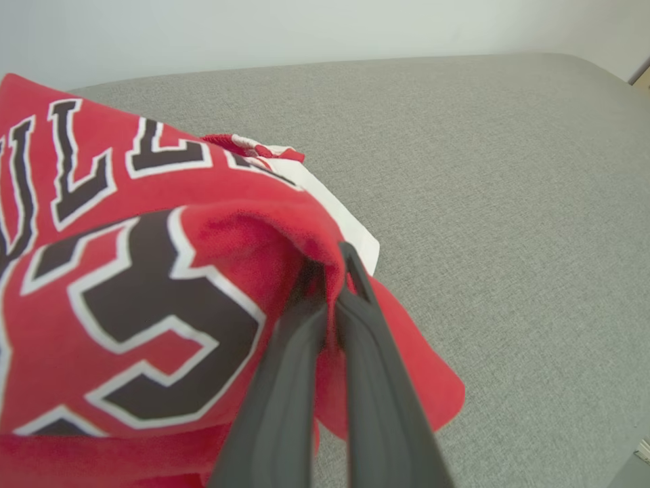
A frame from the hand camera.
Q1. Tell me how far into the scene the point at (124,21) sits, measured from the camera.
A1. 29.1 cm.

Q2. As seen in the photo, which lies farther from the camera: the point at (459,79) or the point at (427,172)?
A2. The point at (459,79).

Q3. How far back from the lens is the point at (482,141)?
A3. 36.9 cm.

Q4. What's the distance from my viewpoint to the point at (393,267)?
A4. 23.9 cm.

